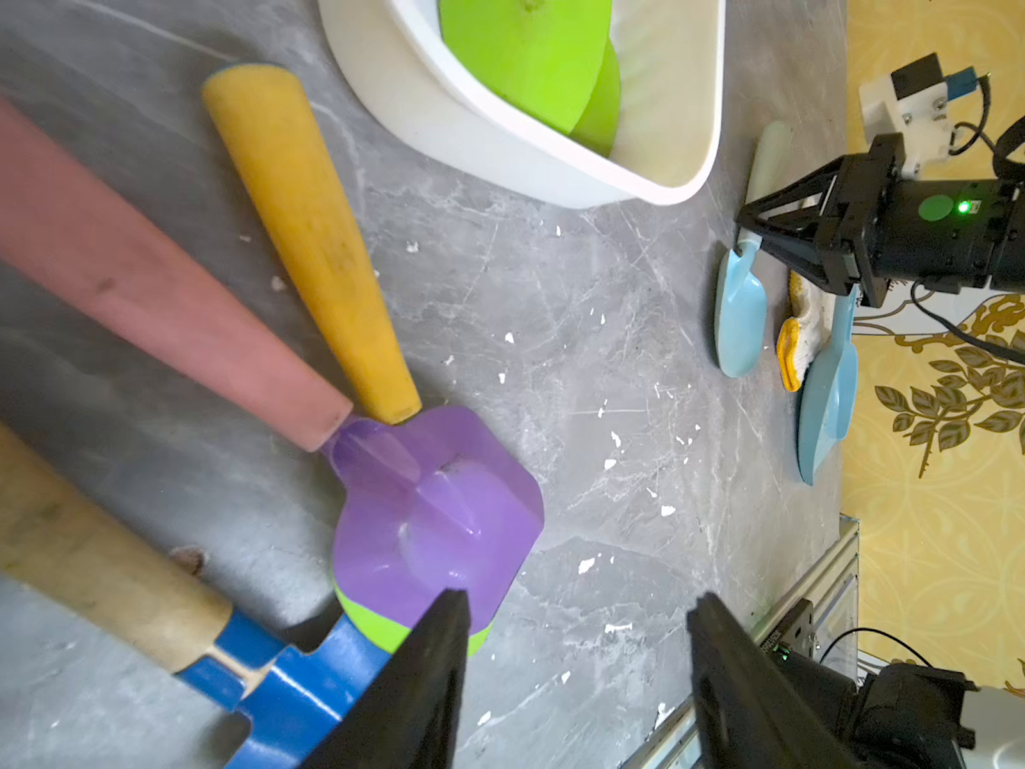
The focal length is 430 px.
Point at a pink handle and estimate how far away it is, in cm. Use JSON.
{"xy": [172, 302], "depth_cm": 10.0}
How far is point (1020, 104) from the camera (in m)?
0.47
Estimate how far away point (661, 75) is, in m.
0.22
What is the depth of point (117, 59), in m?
0.11
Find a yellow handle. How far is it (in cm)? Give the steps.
Pixel: (254, 97)
Opposite edges: (282, 260), (356, 223)
Size in pixels = √((356 - 282)² + (260 - 223)²) = 83 px
True size ≈ 2.3 cm
Depth = focal length · true size / size in pixels = 430 · 2.3 / 83 = 11.9 cm
